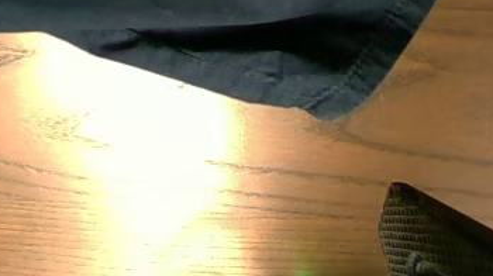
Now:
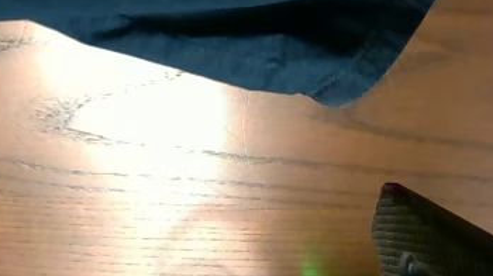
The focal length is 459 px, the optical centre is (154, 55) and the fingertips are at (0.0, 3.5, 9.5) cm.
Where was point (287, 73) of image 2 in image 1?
[283, 87]
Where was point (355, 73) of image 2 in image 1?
[347, 89]
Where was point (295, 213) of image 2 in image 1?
[290, 222]
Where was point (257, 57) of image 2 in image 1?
[255, 71]
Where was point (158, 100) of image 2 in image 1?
[161, 110]
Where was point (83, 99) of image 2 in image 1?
[91, 107]
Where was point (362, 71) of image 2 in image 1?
[354, 86]
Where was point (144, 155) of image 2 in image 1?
[147, 163]
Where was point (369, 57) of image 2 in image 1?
[360, 73]
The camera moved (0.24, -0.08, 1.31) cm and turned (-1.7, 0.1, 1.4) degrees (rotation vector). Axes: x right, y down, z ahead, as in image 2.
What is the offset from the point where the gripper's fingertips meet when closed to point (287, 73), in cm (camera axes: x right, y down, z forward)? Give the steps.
In image 1: (283, 87)
Lens distortion: small
With the camera's turn undone = (283, 87) rotated by (1.7, -0.1, -1.4) degrees = (283, 70)
Shift in x = 283 - 287 = -4 px, too small to triangulate
Depth by eye ≈ 20.4 cm
Right of the camera = (x - centre x) · depth / focal length = (287 - 154) · 20.4 / 459 = 5.9 cm
Down from the camera = (y - centre y) · depth / focal length = (73 - 55) · 20.4 / 459 = 0.8 cm
Offset = (right, down, depth) - fingertips = (5.9, 0.8, 20.4) - (0.0, 3.5, 9.5) = (5.9, -2.7, 10.9) cm
Would the fingertips close on that exact spot? no
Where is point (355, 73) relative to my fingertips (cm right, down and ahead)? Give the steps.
In image 1: (347, 89)
Lens distortion: small
With the camera's turn undone = (347, 89) rotated by (1.7, -0.1, -1.4) degrees = (346, 71)
Shift in x = 346 - 355 = -9 px, too small to triangulate
Depth by eye ≈ 20.1 cm
Right of the camera = (x - centre x) · depth / focal length = (355 - 154) · 20.1 / 459 = 8.8 cm
Down from the camera = (y - centre y) · depth / focal length = (73 - 55) · 20.1 / 459 = 0.8 cm
Offset = (right, down, depth) - fingertips = (8.8, 0.8, 20.1) - (0.0, 3.5, 9.5) = (8.8, -2.7, 10.6) cm
Would the fingertips close on that exact spot? no
